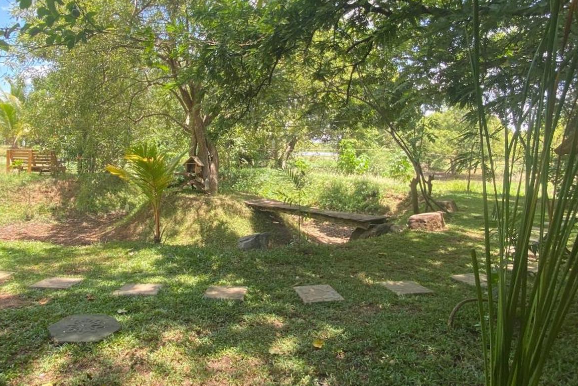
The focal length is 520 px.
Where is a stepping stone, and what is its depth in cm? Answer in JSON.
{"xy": [82, 328], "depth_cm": 387.0}
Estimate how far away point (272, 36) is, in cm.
450.4
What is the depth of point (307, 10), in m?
4.300
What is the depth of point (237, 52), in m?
4.792
